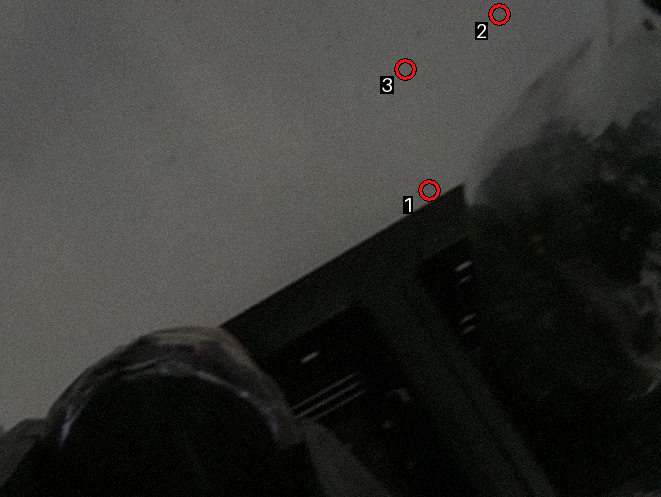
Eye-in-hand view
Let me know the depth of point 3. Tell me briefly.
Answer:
That's 42 cm.
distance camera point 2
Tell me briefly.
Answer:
Point 2 sits about 42 cm away.
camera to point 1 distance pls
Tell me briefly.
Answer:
40 cm from the camera.
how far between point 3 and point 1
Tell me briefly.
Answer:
About 6 cm apart.
